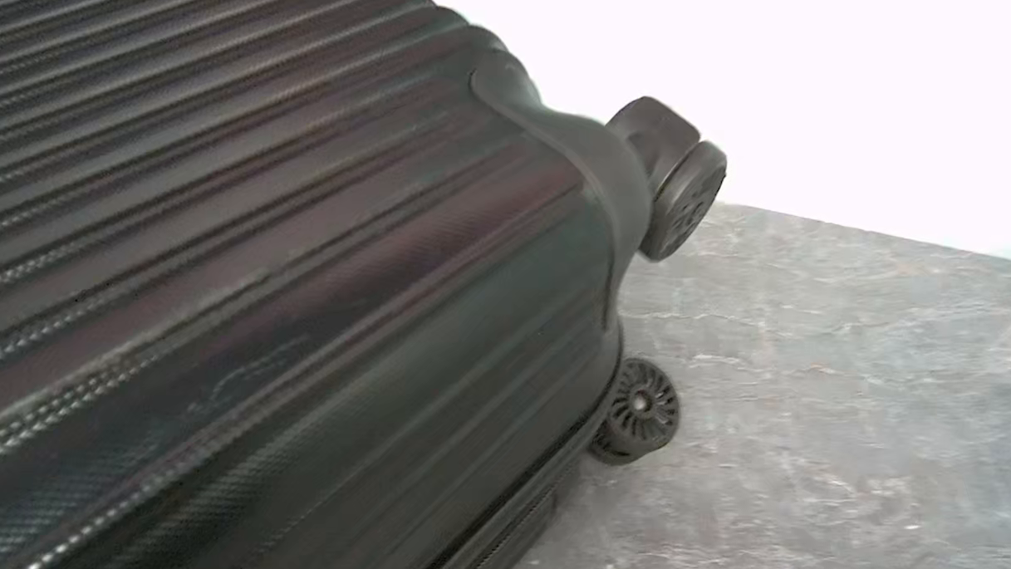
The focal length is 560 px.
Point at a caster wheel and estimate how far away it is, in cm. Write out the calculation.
Pixel: (638, 429)
Endpoints: (623, 463), (660, 369)
Size in the image = √((660 − 623)² + (463 − 369)²) = 101 px
Physical size ≈ 6.1 cm
Depth = focal length × physical size ÷ size in the image = 560 × 6.1 ÷ 101 = 33.8 cm
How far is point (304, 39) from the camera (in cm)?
19.7
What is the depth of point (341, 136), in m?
0.17
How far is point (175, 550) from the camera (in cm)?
11.7
